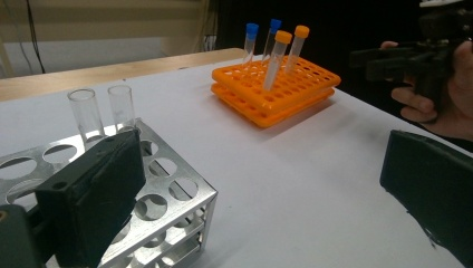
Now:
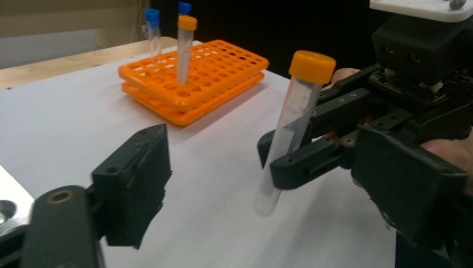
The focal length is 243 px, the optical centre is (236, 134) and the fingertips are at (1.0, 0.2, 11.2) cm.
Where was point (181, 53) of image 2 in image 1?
[271, 62]
